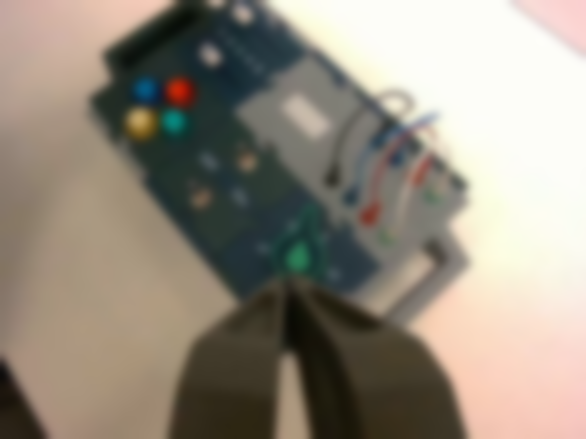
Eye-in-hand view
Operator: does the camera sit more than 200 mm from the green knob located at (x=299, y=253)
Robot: Yes.
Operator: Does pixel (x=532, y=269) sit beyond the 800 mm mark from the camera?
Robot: No.
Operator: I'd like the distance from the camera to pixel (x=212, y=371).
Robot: 72 mm.
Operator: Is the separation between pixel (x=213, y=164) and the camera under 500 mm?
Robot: Yes.
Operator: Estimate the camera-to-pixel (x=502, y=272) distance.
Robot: 421 mm.
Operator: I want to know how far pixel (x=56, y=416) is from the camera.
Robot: 365 mm.
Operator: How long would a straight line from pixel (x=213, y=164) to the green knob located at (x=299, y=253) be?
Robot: 118 mm.
